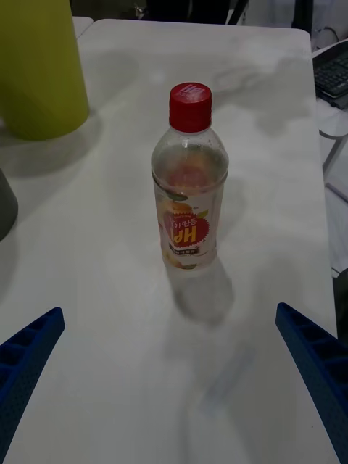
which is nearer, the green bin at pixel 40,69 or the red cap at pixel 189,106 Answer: The red cap, it seems.
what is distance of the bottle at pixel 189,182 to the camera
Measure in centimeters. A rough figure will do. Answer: 23cm from the camera.
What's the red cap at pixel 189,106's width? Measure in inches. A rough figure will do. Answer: It measures about 1in.
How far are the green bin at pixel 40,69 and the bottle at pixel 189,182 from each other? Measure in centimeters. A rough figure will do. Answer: Estimated: 35cm.
